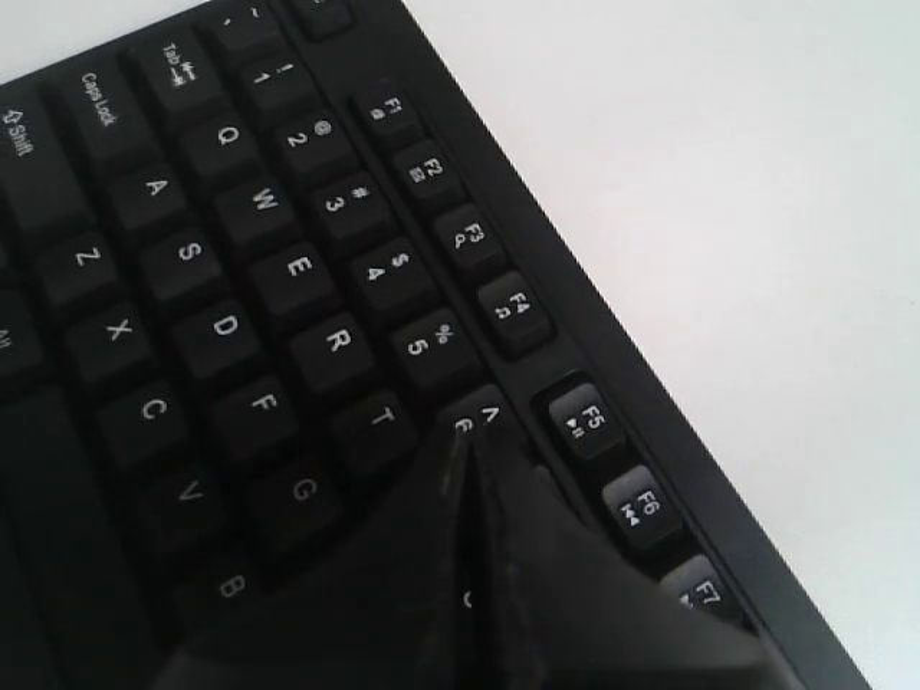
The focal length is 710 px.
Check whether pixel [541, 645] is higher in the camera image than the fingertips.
no
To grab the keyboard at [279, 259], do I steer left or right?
left
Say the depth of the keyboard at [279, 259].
approx. 155 millimeters
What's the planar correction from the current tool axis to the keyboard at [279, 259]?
40 millimeters left and 31 millimeters up
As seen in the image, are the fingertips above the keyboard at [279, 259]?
no
